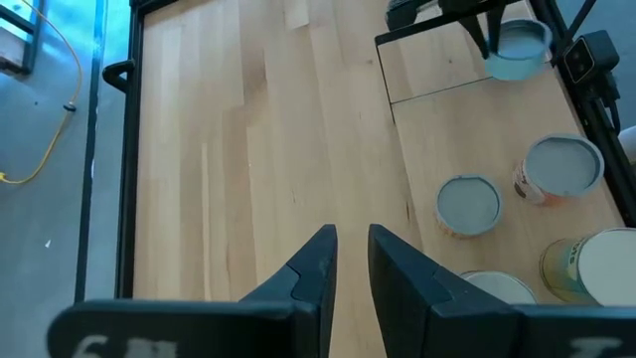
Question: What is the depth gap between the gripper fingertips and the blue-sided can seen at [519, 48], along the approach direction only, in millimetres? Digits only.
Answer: 291

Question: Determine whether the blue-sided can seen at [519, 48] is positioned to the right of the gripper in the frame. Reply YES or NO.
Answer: YES

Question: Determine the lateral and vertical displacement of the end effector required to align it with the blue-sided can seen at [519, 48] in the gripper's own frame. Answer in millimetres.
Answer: right: 212 and up: 75

